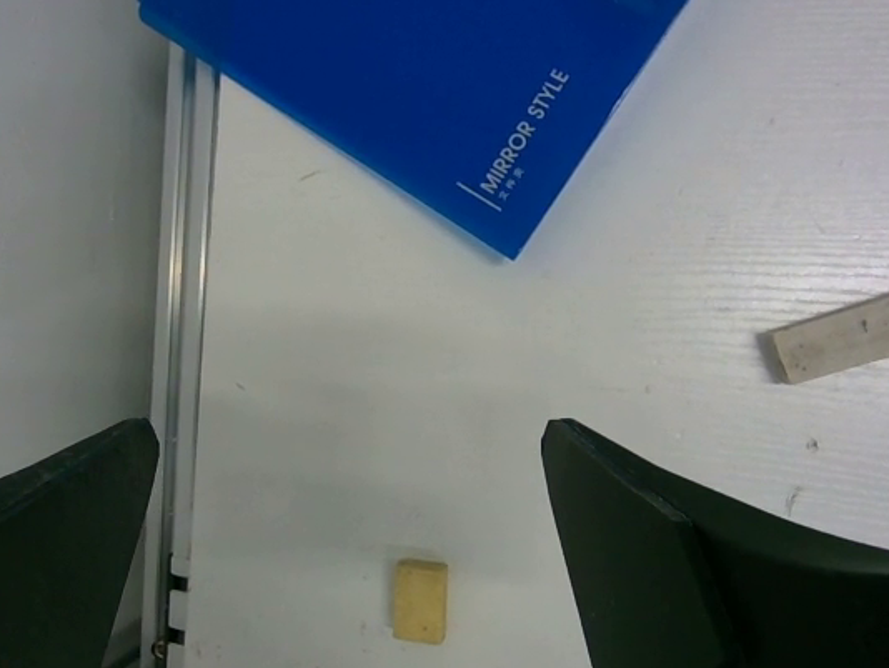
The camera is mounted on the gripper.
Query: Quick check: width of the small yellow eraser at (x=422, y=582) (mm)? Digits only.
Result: 23
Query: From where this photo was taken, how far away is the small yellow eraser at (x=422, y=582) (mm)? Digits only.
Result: 277
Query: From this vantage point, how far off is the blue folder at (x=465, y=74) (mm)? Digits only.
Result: 263
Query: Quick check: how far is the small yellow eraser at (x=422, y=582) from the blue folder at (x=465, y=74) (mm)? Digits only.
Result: 212
